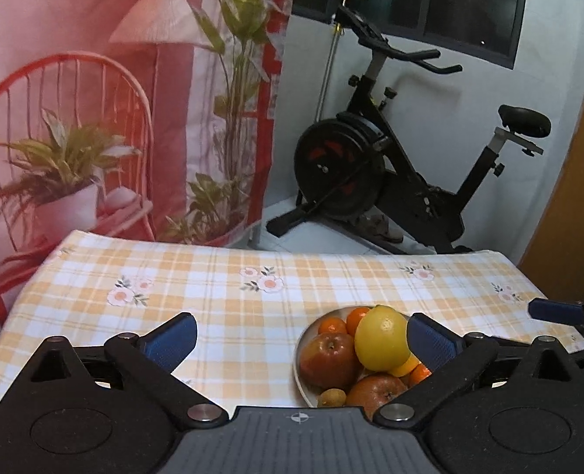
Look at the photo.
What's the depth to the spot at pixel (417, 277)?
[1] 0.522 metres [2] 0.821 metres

1

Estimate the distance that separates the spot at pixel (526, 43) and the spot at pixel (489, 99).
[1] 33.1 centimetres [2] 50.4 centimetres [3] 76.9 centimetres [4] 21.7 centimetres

1

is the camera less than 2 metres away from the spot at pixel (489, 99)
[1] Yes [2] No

1

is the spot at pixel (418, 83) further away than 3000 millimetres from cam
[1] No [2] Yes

1

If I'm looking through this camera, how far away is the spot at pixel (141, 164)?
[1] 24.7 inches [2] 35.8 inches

1

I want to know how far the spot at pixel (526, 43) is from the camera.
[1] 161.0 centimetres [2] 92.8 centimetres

2

